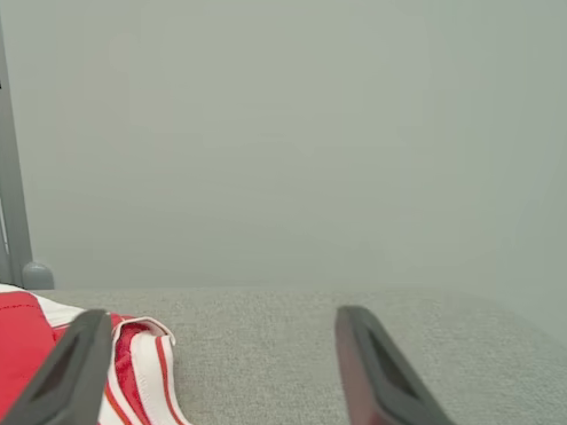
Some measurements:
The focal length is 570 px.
Which has the larger distance to the camera, the spot at pixel (517, 393) or the spot at pixel (357, 61)?
spot at pixel (357, 61)

quick q: the spot at pixel (13, 352) under 20cm from the cam?
Nope.

is the spot at pixel (364, 368) nearer to camera compared to the spot at pixel (521, 251)
Yep.

Say which is more distant from the camera: the spot at pixel (198, 339) or the spot at pixel (151, 156).
spot at pixel (151, 156)

